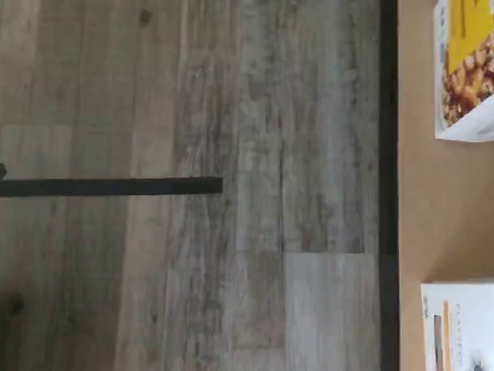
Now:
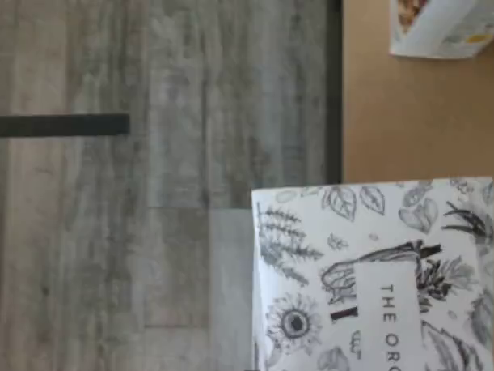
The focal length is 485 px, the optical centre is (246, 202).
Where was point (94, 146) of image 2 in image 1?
[194, 202]
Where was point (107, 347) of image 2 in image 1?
[203, 363]
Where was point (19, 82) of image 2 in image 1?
[136, 151]
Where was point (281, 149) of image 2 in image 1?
[343, 205]
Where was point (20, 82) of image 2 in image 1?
[137, 151]
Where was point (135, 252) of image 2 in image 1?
[226, 286]
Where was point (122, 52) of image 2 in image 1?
[216, 128]
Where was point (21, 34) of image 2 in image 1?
[137, 113]
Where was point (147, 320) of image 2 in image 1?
[235, 341]
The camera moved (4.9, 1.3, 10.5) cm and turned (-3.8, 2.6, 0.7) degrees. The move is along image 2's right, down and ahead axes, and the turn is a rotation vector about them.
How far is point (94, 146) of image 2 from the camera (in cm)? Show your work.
Match in image 1: (194, 202)
Lens distortion: small
Without the rotation = (194, 202) rotated by (3.8, -2.6, -0.7) degrees = (171, 170)
Disparity in x = 171 - 94 = 77 px
Pixels from centre = 171 - 246 = -75 px
Depth = (focal length * move right - pixels from centre * move ahead) / disparity = (485 * 4.9 - (-75) * 10.5) / 77 = (2376.5 - (-787.5)) / 77 = 3164 / 77 = 41.1 cm
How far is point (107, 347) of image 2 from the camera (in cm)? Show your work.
Match in image 1: (203, 363)
Lens distortion: small
Without the rotation = (203, 363) rotated by (3.8, -2.6, -0.7) degrees = (184, 329)
Disparity in x = 184 - 107 = 77 px
Pixels from centre = 184 - 246 = -62 px
Depth = (focal length * move right - pixels from centre * move ahead) / disparity = (485 * 4.9 - (-62) * 10.5) / 77 = (2376.5 - (-651)) / 77 = 3027.5 / 77 = 39.3 cm
